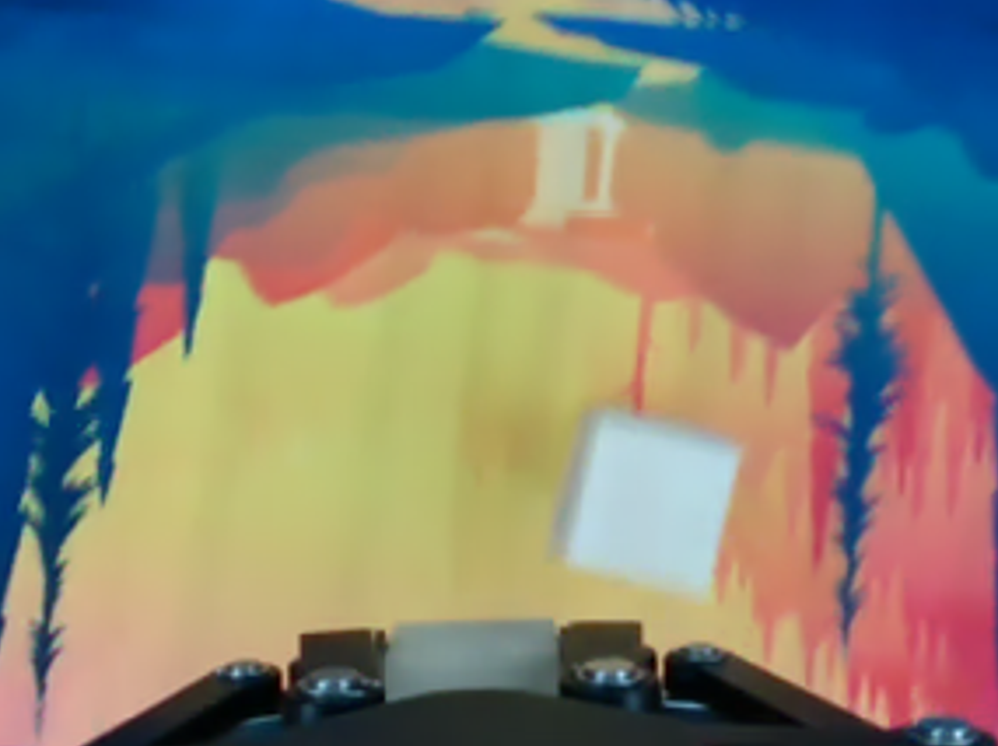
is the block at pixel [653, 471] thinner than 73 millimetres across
Yes
